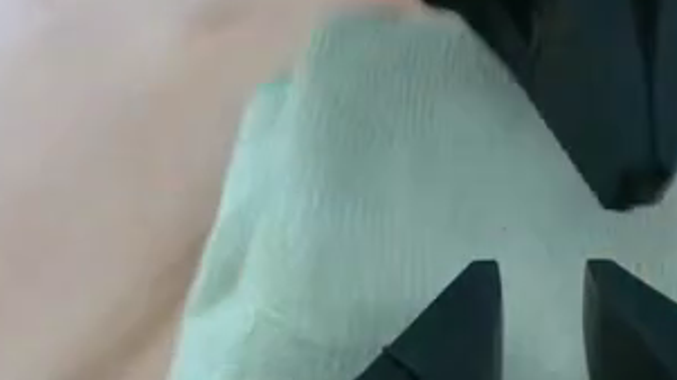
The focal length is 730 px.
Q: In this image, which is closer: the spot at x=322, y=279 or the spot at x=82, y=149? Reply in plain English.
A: The spot at x=322, y=279, I think.
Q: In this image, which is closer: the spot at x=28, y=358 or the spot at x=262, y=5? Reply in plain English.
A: The spot at x=28, y=358, I think.
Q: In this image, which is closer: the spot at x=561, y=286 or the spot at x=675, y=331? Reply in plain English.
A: The spot at x=675, y=331, I think.
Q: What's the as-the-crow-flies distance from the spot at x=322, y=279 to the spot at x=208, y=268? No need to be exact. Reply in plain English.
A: They're about 3 cm apart.
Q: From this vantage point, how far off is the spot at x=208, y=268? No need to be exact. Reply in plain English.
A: 17 cm from the camera.
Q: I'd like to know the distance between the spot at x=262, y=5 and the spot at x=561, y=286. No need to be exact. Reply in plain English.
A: It's about 16 cm.
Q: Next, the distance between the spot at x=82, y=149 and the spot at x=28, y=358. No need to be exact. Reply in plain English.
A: About 7 cm.
